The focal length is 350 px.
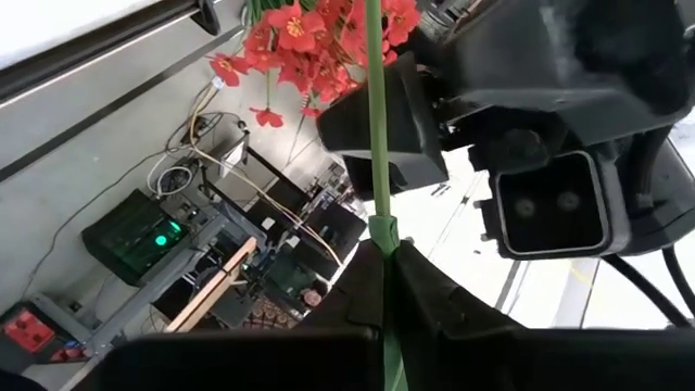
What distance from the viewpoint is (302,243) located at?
9.590ft

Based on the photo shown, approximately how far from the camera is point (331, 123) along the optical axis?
5.15 inches

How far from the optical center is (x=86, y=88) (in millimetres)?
1533

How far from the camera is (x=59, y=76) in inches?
16.13

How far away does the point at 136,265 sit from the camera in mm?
2309

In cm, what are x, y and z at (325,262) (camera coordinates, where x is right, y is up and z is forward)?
(-22.3, -51.6, 285.3)

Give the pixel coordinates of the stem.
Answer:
(378, 129)

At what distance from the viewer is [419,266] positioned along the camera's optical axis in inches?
3.32

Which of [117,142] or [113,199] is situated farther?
[113,199]

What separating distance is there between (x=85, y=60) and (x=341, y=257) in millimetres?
2572

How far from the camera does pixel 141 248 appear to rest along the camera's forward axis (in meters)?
2.35

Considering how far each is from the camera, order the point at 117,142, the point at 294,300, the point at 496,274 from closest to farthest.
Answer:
1. the point at 117,142
2. the point at 294,300
3. the point at 496,274

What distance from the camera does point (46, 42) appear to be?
0.39 meters

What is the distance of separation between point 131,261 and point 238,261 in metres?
0.72

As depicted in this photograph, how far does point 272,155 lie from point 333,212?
4.908 ft

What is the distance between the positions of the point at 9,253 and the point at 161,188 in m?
0.96

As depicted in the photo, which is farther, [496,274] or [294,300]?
[496,274]

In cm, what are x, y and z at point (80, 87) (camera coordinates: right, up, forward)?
(-118.3, 48.4, 150.8)
